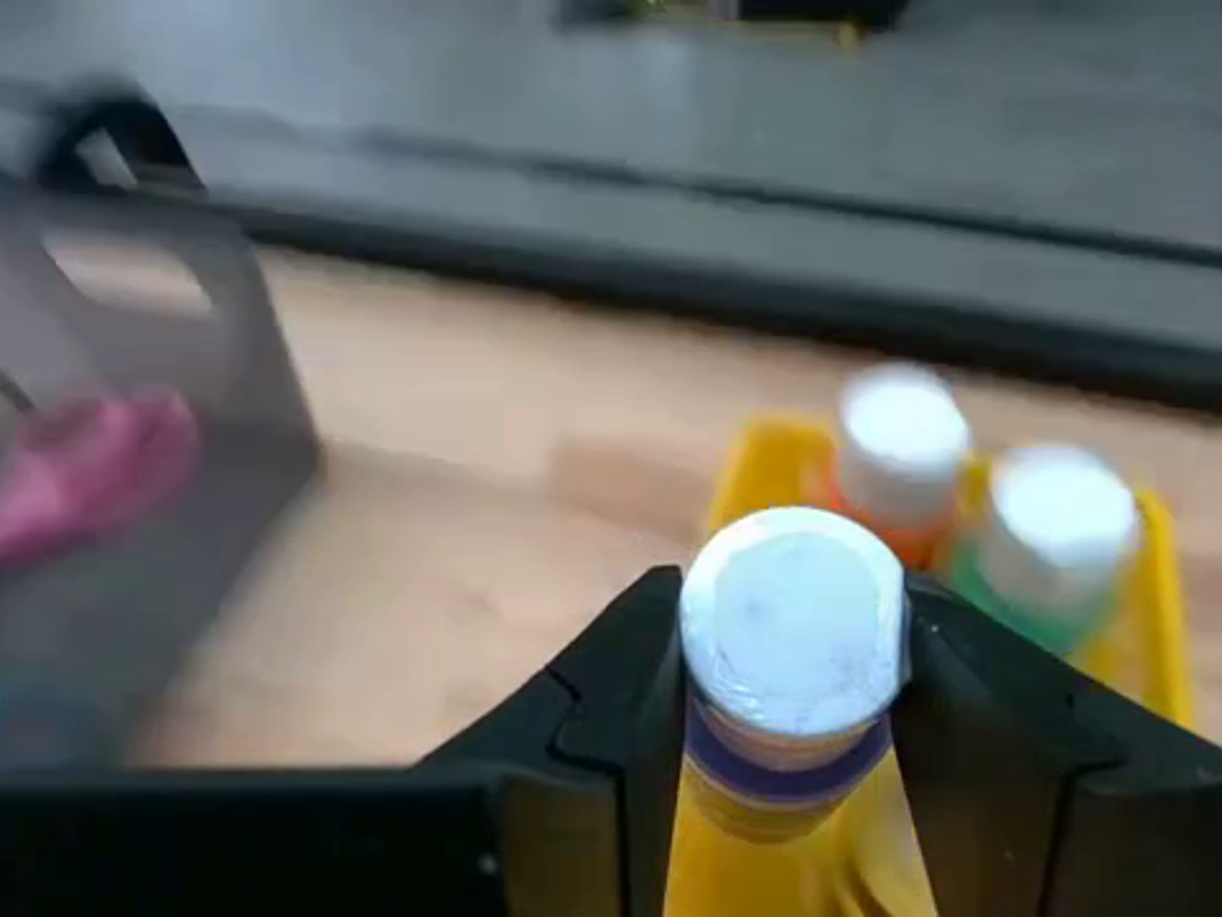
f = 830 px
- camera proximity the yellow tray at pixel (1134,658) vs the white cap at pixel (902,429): The white cap
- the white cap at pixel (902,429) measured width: 2.6 centimetres
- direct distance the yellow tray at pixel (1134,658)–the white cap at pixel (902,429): 9.9 centimetres
